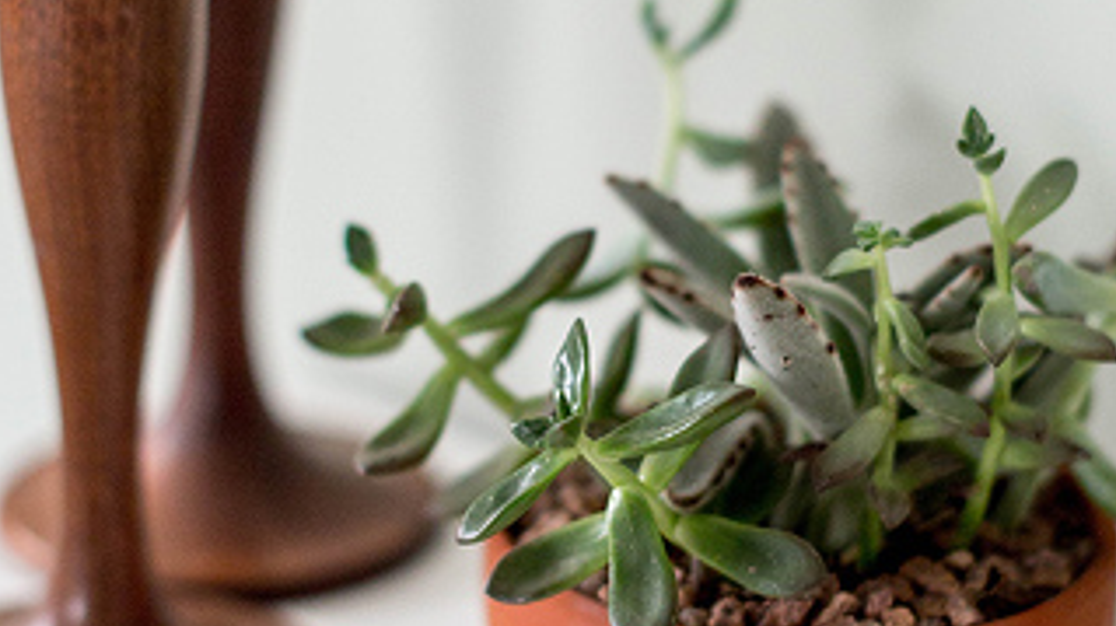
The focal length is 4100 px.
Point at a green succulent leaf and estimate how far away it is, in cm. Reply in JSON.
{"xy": [638, 575], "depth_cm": 81.4}
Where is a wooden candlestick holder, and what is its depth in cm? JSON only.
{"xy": [96, 232], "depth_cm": 87.5}
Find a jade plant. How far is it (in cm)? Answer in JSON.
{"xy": [781, 375], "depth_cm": 82.9}
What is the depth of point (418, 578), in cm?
102.4
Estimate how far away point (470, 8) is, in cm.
105.4
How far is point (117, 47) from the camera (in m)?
0.85
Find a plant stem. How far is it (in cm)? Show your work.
Pixel: (998, 382)
Opposite edges: (967, 547), (991, 180)
Span in the image = √((991 − 967)² + (547 − 180)²) = 368 px
Physical span ≈ 7.8 cm
Distance = focal length × physical span ÷ span in the image = 4100 × 7.8 ÷ 368 = 86.9 cm
